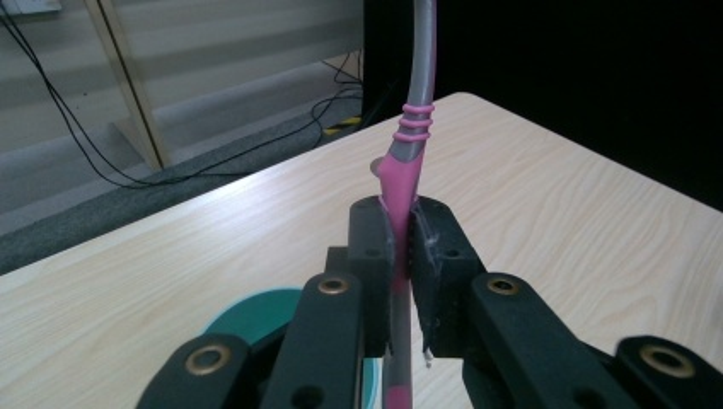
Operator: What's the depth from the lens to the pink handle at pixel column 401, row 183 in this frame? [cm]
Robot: 10.0
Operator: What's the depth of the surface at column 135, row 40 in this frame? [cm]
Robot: 118.0
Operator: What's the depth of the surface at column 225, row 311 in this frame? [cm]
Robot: 18.0
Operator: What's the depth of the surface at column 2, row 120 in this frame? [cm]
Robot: 104.1
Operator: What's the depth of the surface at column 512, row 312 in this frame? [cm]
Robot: 6.4
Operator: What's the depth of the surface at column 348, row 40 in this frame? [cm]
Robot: 187.7
